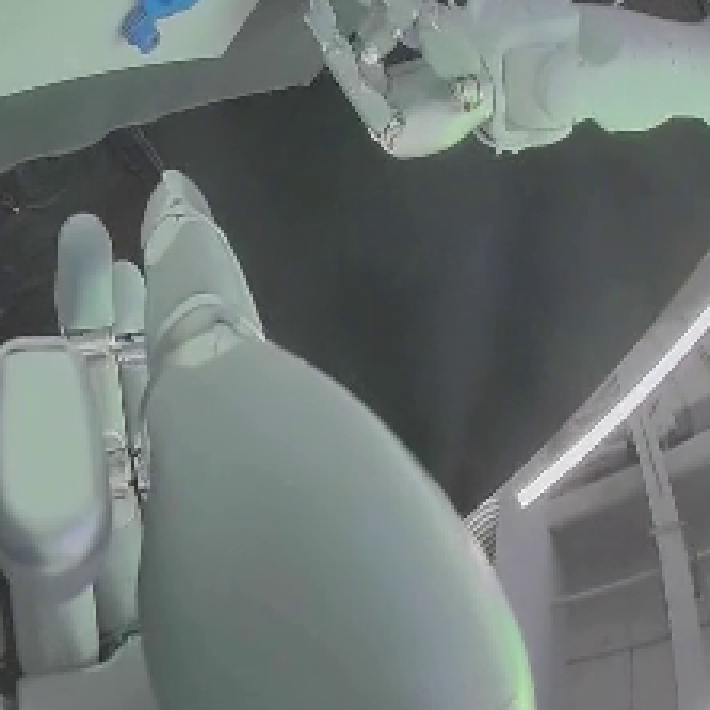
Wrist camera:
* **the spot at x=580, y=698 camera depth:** 92 in.
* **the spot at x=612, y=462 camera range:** 106 in.
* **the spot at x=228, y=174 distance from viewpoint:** 34 in.
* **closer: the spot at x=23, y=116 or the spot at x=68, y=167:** The spot at x=23, y=116.
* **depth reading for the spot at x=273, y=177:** 34 in.
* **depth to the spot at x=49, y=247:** 26 in.
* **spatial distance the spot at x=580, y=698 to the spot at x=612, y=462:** 48 in.
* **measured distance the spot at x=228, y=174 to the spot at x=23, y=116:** 27 in.
